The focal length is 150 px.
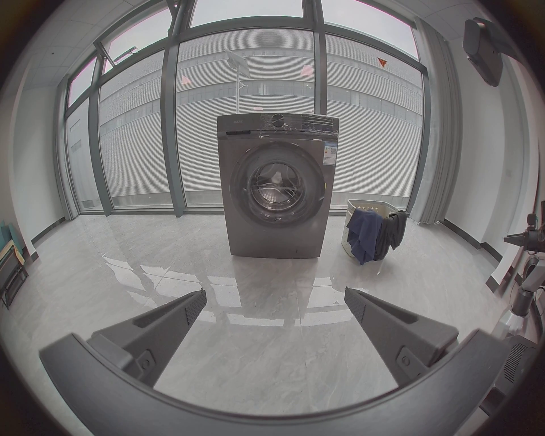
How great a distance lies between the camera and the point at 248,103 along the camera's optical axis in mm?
1159

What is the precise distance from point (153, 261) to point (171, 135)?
120.8 cm

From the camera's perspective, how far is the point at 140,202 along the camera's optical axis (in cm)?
156.5

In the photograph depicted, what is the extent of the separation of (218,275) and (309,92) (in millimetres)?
1675

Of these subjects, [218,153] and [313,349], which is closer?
[313,349]

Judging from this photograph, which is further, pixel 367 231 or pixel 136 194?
pixel 136 194

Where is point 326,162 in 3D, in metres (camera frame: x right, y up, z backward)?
(0.265, 0.273, -0.673)

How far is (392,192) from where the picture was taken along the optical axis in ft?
5.05

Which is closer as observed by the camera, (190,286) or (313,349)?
(313,349)

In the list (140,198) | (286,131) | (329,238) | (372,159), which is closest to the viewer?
(286,131)

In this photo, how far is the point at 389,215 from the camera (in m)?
0.82

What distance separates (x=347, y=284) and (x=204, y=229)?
1208 mm

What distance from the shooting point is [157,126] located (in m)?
1.19

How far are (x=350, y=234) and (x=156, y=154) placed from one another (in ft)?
6.62

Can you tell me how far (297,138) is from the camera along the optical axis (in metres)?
0.63

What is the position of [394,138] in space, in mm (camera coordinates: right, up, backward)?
(1412, 913, -1261)

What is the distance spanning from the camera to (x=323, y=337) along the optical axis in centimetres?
48.9

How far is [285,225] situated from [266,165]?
34.1 cm

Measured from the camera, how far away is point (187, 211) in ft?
5.16

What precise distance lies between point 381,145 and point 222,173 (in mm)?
1686

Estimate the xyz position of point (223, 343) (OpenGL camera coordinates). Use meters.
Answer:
(-0.195, -0.503, -0.466)

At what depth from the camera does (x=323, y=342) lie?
1.535ft

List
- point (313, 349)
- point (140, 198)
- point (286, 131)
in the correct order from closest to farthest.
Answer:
1. point (313, 349)
2. point (286, 131)
3. point (140, 198)
